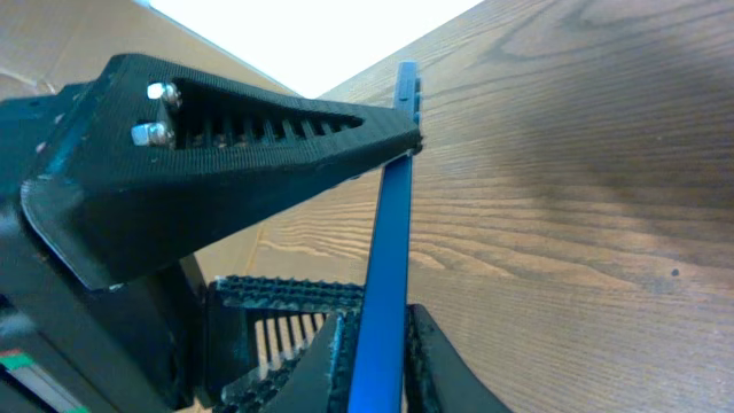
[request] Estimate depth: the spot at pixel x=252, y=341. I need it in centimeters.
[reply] Its depth is about 14.3cm.
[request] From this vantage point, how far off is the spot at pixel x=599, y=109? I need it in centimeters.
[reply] 29.5cm or so.
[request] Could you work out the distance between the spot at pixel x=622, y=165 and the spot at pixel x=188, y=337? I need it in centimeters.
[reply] It comes to 29.2cm.
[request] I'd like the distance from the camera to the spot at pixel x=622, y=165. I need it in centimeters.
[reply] The camera is 26.5cm from the spot at pixel x=622, y=165.
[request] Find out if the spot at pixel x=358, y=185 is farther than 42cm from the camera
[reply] Yep
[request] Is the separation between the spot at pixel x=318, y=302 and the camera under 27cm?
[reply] Yep
